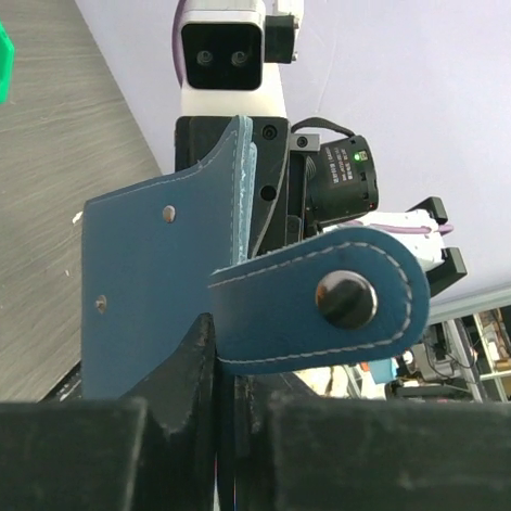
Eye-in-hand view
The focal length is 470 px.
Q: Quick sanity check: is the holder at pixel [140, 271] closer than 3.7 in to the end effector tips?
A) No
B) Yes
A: B
